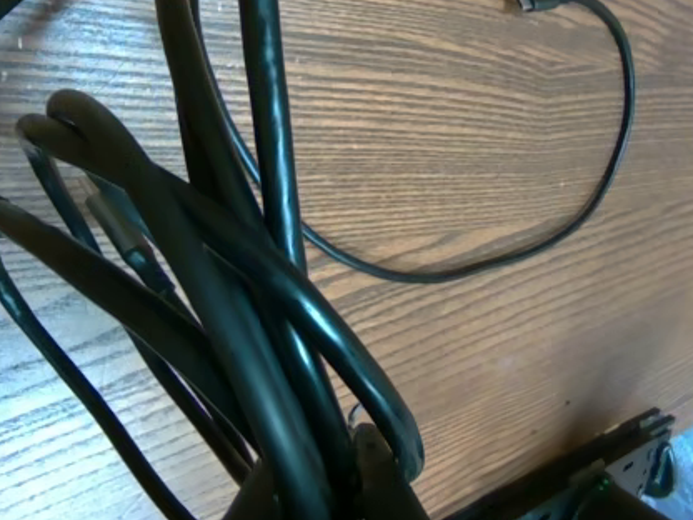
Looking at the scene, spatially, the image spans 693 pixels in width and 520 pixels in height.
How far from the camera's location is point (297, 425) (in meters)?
0.065

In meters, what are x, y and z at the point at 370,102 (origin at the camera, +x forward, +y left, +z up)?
(0.234, -0.010, 0.068)

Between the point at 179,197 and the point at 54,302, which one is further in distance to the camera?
the point at 54,302

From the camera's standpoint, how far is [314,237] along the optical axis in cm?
23.7

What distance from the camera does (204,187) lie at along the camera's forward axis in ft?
0.241

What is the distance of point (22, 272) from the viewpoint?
0.583ft

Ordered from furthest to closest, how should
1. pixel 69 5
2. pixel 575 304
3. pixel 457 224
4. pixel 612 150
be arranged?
pixel 575 304 > pixel 612 150 > pixel 457 224 > pixel 69 5

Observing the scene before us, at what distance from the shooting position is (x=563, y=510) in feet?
1.298

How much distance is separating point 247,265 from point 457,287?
0.808 feet

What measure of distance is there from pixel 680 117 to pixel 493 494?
0.301 m

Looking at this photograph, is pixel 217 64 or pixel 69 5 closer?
pixel 69 5

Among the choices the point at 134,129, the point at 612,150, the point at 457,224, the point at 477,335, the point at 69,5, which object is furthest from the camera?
the point at 612,150

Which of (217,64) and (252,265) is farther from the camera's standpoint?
(217,64)

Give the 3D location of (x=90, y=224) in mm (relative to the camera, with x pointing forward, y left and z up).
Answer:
(183, 87, 12)

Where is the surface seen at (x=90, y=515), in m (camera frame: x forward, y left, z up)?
(0.218, 0.104, -0.104)

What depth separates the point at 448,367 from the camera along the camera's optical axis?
0.321 metres

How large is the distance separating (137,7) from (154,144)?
44 mm

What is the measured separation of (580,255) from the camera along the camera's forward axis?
1.192 ft

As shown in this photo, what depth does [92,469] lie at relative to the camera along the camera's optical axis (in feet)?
0.697

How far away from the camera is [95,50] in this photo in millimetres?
170

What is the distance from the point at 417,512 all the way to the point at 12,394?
178mm

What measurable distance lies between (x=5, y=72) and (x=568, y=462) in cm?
44.4

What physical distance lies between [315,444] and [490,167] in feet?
0.803
